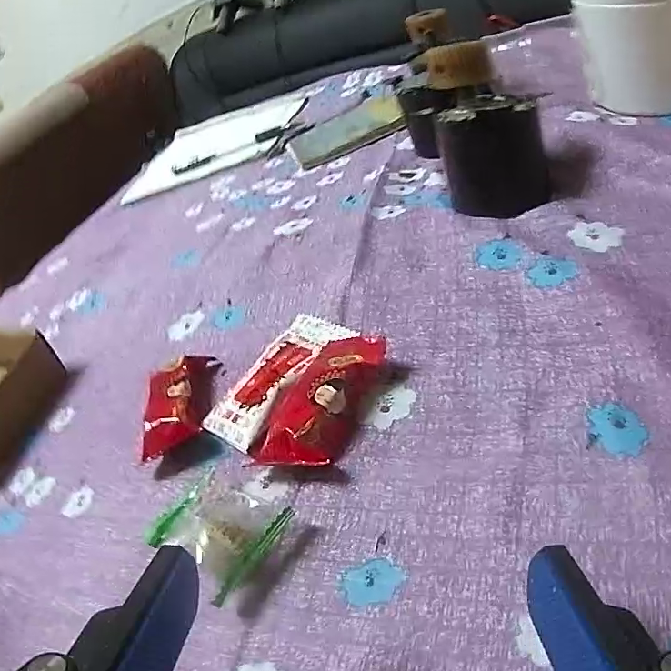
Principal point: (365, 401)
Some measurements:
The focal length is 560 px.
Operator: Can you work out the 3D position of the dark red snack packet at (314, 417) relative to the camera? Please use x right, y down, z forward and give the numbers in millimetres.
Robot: [-18, 5, 202]
